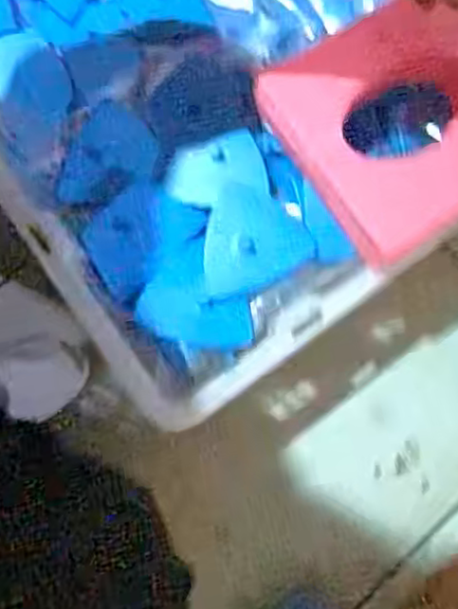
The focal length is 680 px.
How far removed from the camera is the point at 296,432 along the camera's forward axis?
0.597 meters

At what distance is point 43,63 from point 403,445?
42.3cm

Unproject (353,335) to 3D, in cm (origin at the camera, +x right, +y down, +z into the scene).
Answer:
(10.9, 2.6, 60.5)

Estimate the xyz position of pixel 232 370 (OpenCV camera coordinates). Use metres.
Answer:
(0.003, 0.041, 0.449)

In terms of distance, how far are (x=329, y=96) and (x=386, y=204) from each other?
79mm

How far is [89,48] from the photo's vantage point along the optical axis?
0.499 m

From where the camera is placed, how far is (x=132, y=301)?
470mm

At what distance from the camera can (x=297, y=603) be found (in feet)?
1.842

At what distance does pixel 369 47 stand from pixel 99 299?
0.799 ft

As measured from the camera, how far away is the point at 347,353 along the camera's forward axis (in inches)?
23.80

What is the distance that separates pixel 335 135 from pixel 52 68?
0.734 feet

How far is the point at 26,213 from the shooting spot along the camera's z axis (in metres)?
0.470

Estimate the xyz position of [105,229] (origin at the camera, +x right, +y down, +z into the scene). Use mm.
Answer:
(-87, -53, 479)

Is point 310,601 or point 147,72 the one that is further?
point 310,601

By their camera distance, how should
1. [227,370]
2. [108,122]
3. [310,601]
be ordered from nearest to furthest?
[227,370]
[108,122]
[310,601]

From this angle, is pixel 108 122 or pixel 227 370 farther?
pixel 108 122

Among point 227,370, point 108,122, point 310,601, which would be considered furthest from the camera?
point 310,601

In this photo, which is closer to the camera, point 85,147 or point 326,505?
point 85,147

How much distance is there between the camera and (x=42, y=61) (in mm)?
498

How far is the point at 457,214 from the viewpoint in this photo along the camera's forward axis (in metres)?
0.425

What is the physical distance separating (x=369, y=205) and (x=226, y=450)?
258 mm

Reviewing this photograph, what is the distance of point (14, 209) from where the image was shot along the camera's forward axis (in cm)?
46.8

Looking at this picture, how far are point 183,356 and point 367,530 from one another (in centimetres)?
23.3
